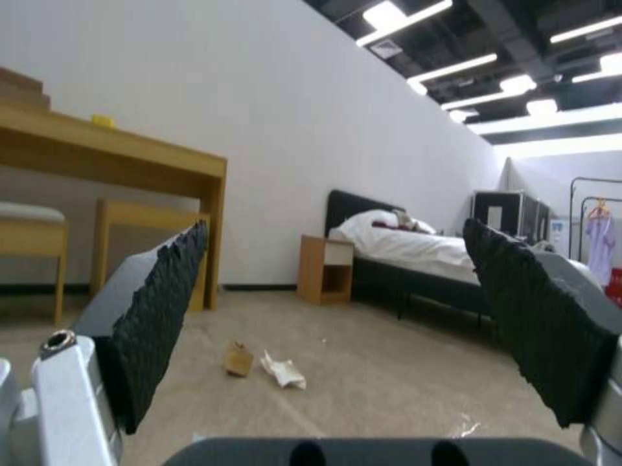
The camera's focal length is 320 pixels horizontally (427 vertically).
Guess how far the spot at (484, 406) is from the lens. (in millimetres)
1361mm.

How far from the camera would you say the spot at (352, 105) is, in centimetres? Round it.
343cm.

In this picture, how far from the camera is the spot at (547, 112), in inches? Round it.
257in.

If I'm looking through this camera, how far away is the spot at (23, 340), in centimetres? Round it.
132cm.

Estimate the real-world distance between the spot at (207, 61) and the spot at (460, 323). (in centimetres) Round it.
274cm.

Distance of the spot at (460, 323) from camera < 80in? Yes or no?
No.

